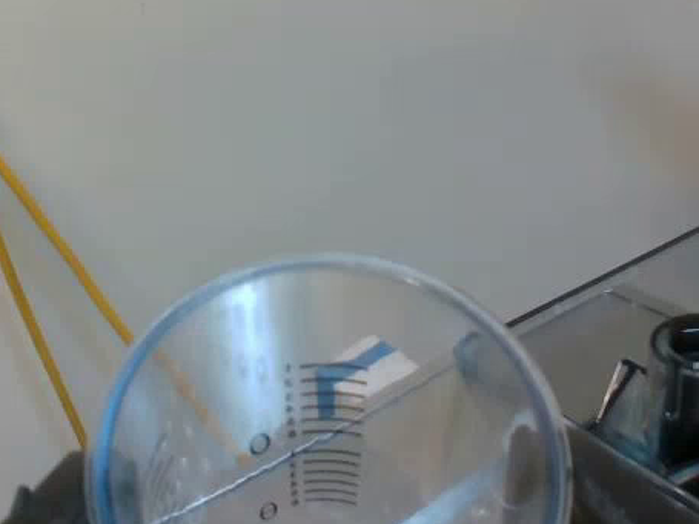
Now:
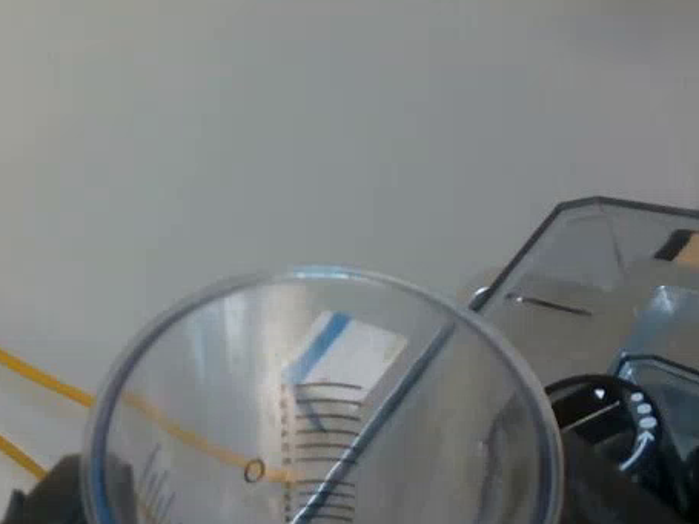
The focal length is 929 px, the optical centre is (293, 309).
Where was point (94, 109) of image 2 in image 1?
[238, 101]
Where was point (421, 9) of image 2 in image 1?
[530, 137]
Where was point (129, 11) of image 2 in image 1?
[301, 35]
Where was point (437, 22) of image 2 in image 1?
[538, 153]
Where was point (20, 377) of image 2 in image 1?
[77, 299]
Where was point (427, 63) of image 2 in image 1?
[517, 184]
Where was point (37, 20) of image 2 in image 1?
[226, 9]
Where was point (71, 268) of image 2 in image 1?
[160, 224]
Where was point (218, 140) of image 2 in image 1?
[324, 171]
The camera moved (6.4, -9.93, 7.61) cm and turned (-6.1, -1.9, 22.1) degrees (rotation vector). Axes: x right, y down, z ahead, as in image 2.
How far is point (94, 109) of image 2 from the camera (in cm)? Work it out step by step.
Same point in image 1: (238, 101)
Lens distortion: small
Corrected for the turn = (238, 101) rotated by (6.1, 1.9, -22.1) degrees = (172, 29)
Shift in y = 29 - 109 = -80 px
Pixels from centre = 29 - 309 = -280 px
Depth = (focal length * move down - pixels from centre * move ahead) / shift = (929 * (-9.93) - (-280) * 7.61) / (-80) = (-9224.97 - (-2130.8)) / (-80) = -7094.17 / (-80) = 88.7 cm
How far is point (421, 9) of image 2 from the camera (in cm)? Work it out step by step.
Same point in image 1: (530, 137)
Lens distortion: small
Corrected for the turn = (530, 137) rotated by (6.1, 1.9, -22.1) degrees = (465, -54)
Shift in y = -54 - 9 = -63 px
Pixels from centre = -54 - 309 = -363 px
Depth = (focal length * move down - pixels from centre * move ahead) / shift = (929 * (-9.93) - (-363) * 7.61) / (-63) = (-9224.97 - (-2762.43)) / (-63) = -6462.54 / (-63) = 102.6 cm
